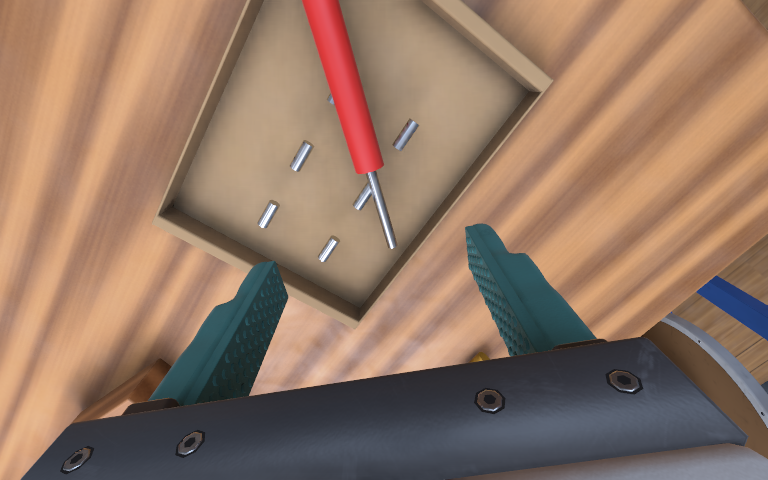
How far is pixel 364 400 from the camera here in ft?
0.20

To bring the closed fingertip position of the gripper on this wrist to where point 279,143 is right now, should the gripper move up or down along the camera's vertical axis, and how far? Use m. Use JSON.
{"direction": "up", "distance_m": 0.081}

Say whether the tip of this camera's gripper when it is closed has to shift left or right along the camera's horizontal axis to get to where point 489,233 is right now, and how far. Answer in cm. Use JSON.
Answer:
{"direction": "right", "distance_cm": 4.5}

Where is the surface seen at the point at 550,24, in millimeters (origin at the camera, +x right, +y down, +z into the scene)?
(109, -141, 228)

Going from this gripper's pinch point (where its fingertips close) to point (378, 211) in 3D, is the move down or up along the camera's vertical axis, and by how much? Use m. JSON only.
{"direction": "up", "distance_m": 0.030}

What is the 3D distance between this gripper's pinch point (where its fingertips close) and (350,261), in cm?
14.9

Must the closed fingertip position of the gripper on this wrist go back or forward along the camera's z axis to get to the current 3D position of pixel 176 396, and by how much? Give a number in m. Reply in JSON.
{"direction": "back", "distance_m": 0.066}

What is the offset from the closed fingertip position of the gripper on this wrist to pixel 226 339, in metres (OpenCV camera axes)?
(-0.043, 0.020, -0.047)

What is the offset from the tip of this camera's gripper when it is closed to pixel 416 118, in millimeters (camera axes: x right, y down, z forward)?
(28, -98, 98)

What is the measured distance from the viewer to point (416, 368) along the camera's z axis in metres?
0.35

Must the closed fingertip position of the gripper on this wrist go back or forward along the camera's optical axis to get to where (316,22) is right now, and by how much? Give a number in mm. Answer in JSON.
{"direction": "forward", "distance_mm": 39}

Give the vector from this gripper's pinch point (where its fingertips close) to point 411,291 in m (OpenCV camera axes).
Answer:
(0.030, 0.036, 0.163)

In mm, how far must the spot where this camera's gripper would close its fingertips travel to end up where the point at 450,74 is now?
159

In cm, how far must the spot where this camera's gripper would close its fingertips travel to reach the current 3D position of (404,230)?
13.8

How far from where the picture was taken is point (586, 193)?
277mm

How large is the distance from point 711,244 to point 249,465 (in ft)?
1.27

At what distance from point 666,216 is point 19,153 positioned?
1.666 ft

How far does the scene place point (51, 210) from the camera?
0.28m

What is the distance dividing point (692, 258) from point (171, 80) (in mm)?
439

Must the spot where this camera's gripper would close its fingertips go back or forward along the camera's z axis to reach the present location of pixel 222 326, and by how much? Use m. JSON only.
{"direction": "back", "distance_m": 0.041}
